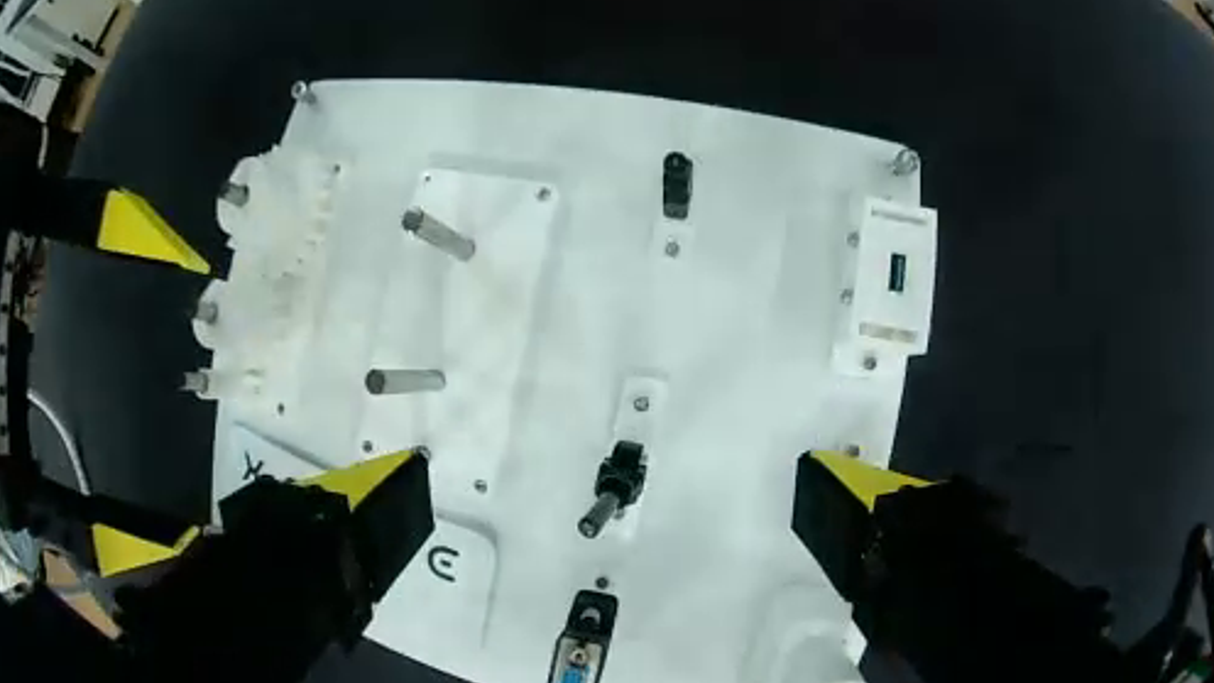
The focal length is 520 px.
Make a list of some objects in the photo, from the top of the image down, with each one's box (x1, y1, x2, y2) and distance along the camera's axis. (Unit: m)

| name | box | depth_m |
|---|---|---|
| metal peg | [401, 206, 475, 262] | 0.146 |
| metal peg | [365, 370, 445, 397] | 0.139 |

